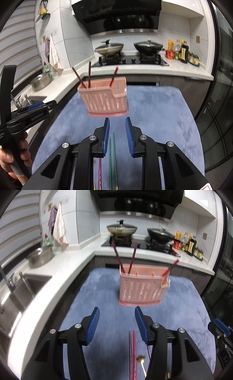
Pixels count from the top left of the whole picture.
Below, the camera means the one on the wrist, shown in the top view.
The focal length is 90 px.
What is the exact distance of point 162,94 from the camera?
467 millimetres

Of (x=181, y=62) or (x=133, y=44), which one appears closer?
(x=181, y=62)

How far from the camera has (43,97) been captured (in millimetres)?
515

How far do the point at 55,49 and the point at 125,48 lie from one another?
0.883 m

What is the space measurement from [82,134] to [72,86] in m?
0.444

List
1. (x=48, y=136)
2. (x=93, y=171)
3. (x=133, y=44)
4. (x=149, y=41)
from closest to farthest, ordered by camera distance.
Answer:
1. (x=93, y=171)
2. (x=48, y=136)
3. (x=149, y=41)
4. (x=133, y=44)

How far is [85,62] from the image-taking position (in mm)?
1005

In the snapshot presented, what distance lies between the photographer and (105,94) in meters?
0.327

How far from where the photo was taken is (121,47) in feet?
2.788

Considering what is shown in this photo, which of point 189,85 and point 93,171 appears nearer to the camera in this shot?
point 93,171

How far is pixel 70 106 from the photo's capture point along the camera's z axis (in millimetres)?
483

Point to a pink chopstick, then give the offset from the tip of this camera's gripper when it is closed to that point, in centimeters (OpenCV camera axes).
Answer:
[100,171], offset (-5.4, 19.2, 8.3)

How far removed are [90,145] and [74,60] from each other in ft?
3.171

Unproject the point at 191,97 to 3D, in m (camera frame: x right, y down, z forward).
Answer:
(0.784, -0.009, 0.710)

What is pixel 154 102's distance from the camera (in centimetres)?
42.6

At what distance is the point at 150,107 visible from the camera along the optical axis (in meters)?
0.405

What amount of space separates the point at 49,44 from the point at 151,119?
1.094 m

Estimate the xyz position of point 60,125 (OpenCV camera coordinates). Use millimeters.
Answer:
(-289, 137, 379)
